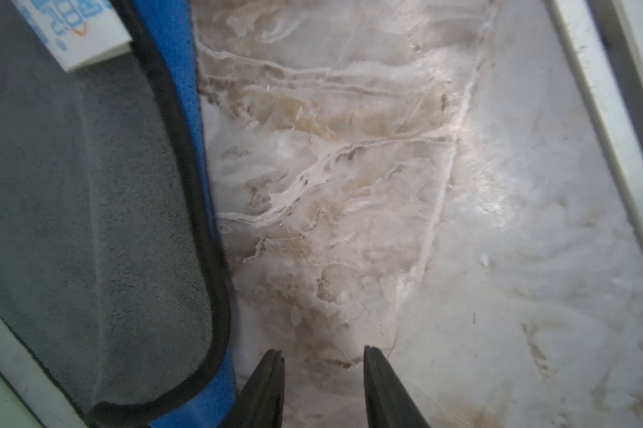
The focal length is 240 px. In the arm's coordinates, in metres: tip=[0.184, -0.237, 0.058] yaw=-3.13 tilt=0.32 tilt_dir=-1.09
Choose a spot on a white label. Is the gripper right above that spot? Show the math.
White label: at (76, 24)
Where the gripper would land: (338, 297)
Error right in the image: about -0.097 m
Error up in the image: about 0.119 m
Image right, in the arm's axes = (cos(yaw), sin(yaw)) = (cos(-3.13), sin(-3.13)) = (-1.000, -0.012)
Image up, in the arm's axes = (-sin(yaw), cos(yaw)) = (0.012, -1.000)
Move = error right * image right + error up * image up = -0.097 * (-1.000, -0.012) + 0.119 * (0.012, -1.000) = (0.098, -0.118) m
New position = tip + move = (0.184, -0.237) + (0.098, -0.118) = (0.282, -0.355) m
Length of the move = sqrt(0.098^2 + (-0.118)^2) = 0.153 m
Lined up (within 0.02 m)? 0.153 >= 0.02, so no
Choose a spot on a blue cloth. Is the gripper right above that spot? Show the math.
Blue cloth: at (163, 12)
Where the gripper would land: (338, 297)
Error right in the image: about -0.082 m
Error up in the image: about 0.136 m
Image right, in the arm's axes = (cos(yaw), sin(yaw)) = (cos(-3.13), sin(-3.13)) = (-1.000, -0.012)
Image up, in the arm's axes = (-sin(yaw), cos(yaw)) = (0.012, -1.000)
Move = error right * image right + error up * image up = -0.082 * (-1.000, -0.012) + 0.136 * (0.012, -1.000) = (0.084, -0.135) m
New position = tip + move = (0.184, -0.237) + (0.084, -0.135) = (0.268, -0.372) m
Length of the move = sqrt(0.084^2 + (-0.135)^2) = 0.159 m
Lined up (within 0.02 m)? 0.159 >= 0.02, so no
